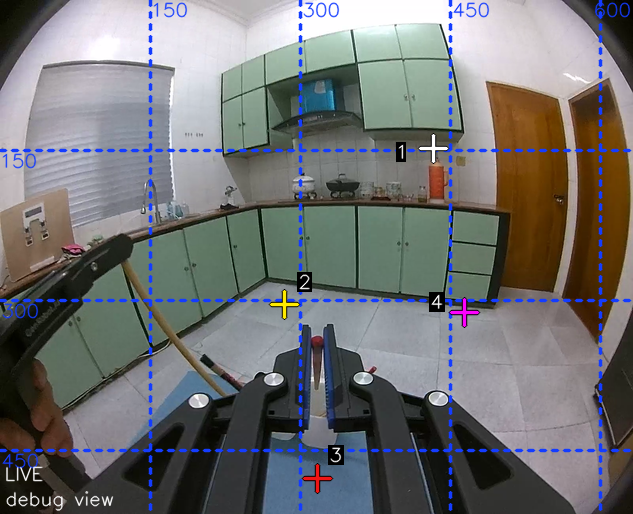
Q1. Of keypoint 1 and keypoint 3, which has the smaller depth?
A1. keypoint 3

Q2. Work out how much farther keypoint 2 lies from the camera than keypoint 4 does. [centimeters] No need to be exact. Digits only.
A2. 38

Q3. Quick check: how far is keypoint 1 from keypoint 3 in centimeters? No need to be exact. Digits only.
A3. 236

